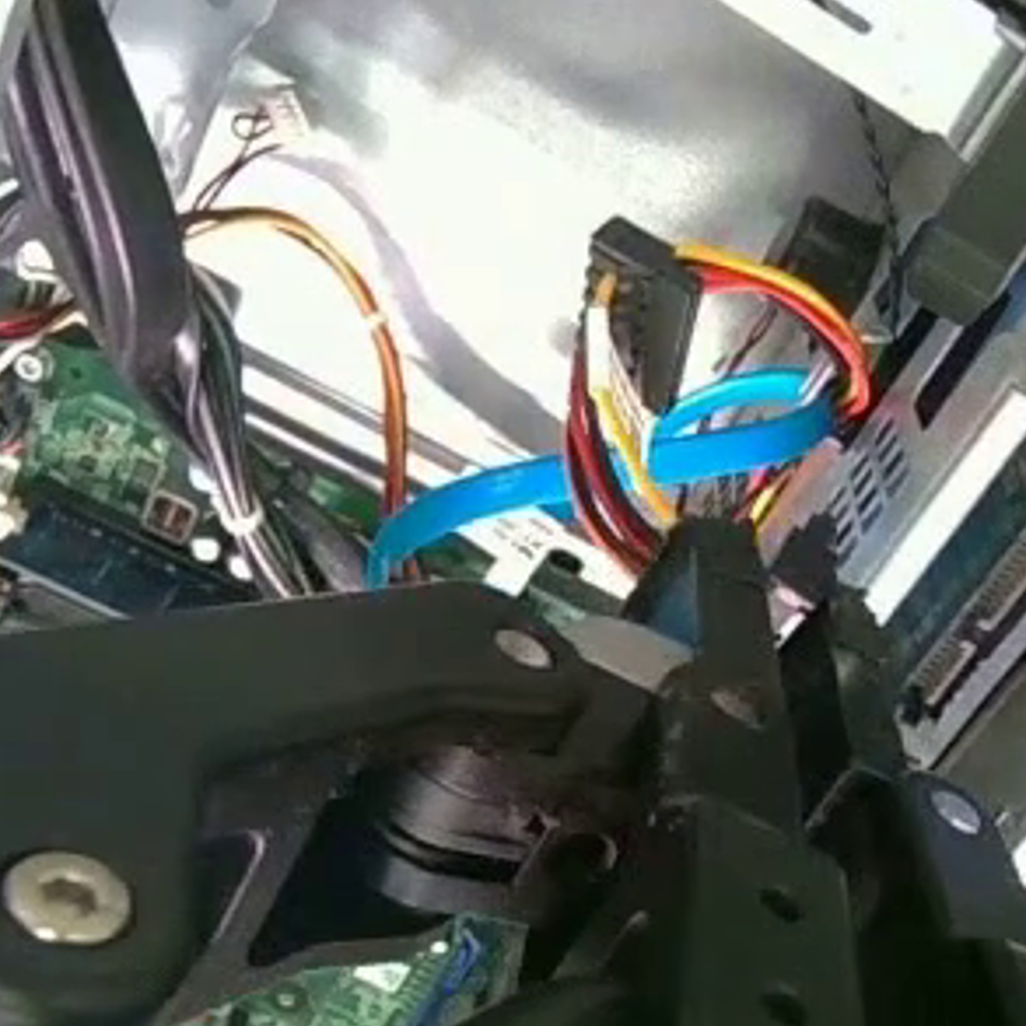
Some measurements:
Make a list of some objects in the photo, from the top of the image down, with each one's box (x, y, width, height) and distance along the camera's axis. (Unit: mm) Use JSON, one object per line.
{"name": "green circuit board", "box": [21, 347, 193, 196], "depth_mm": 313}
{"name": "blue cable", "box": [368, 371, 469, 217], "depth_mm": 216}

